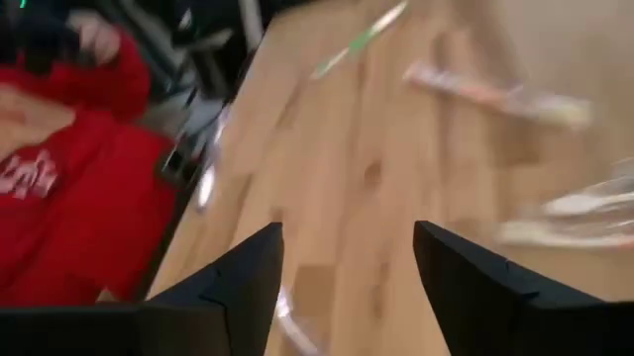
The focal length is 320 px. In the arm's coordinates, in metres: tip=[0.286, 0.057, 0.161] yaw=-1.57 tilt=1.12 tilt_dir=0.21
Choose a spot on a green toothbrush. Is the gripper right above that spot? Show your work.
Green toothbrush: pixel (358, 44)
Spot straight below the gripper: (430, 346)
Gap right in the picture ≈ -0.016 m
Gap up in the picture ≈ 0.411 m
Picture right, in the arm's axes = (cos(yaw), sin(yaw)) = (cos(-1.57), sin(-1.57)) = (0.001, -1.000)
Picture up, in the arm's axes = (-sin(yaw), cos(yaw)) = (1.000, 0.001)
Move = gap right × picture right + gap up × picture up = -0.016 × (0.001, -1.000) + 0.411 × (1.000, 0.001) = (0.411, 0.016) m
Target = tip + move = (0.286, 0.057) + (0.411, 0.016) = (0.697, 0.073) m
Distance to move = √(0.411² + 0.016²) = 0.411 m
Lined up (within 0.02 m)? 0.411 ≥ 0.02, so no
